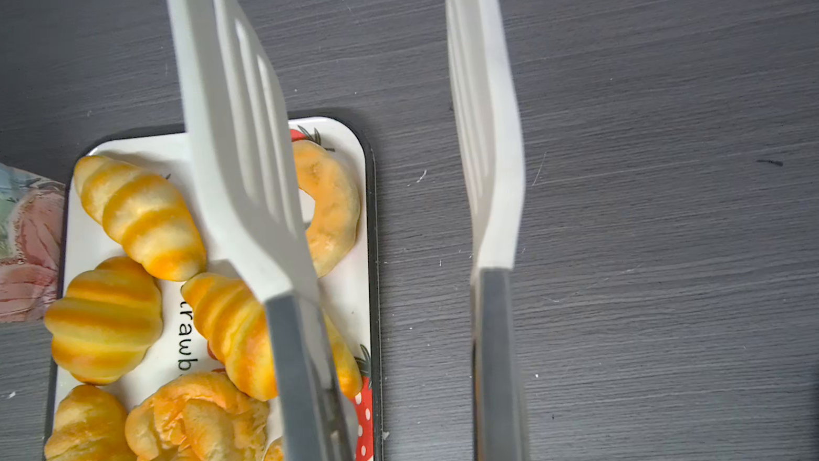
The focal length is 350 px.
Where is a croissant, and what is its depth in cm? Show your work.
Position in the image: (131, 199)
Opposite edges: (85, 156), (202, 270)
Apparent span = √((202 - 85)² + (270 - 156)²) = 163 px
True span ≈ 12.9 cm
Distance = focal length × true span / apparent span = 350 × 12.9 / 163 = 27.7 cm
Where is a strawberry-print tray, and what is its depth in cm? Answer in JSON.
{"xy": [159, 151], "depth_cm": 30.6}
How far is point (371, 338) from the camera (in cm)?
25.9
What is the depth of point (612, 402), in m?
0.250
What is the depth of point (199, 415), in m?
0.233
